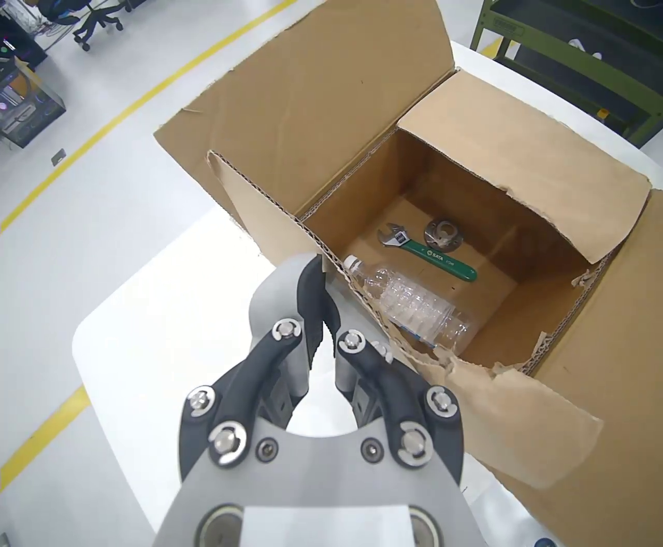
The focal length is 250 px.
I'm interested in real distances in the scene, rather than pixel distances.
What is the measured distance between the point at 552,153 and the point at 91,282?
173.7 cm

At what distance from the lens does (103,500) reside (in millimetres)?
926

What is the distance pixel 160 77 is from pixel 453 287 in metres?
2.37

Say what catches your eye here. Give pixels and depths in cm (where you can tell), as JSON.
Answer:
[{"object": "clear plastic bottle", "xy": [415, 305]}, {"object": "round metal flange", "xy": [443, 233], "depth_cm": 37.5}, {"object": "green-handled wrench", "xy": [430, 253], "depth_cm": 36.4}]

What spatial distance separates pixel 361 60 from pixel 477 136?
5.27 inches

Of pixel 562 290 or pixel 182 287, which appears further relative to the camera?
pixel 182 287

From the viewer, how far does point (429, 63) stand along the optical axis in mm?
252

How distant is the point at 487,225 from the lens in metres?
0.37

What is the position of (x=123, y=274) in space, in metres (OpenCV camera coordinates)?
(-1.003, -0.011, 1.201)

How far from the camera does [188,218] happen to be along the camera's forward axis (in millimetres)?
1238

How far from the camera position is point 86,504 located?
36.52 inches

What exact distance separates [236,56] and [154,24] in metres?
1.20

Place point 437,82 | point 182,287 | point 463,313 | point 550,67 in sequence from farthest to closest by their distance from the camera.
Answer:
point 550,67
point 182,287
point 463,313
point 437,82

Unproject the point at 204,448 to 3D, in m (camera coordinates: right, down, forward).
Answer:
(-0.031, 0.045, 0.062)

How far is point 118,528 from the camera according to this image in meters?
0.89

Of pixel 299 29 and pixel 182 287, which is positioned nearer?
pixel 299 29

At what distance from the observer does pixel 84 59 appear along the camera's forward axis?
197.4cm

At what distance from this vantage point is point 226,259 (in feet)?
1.40
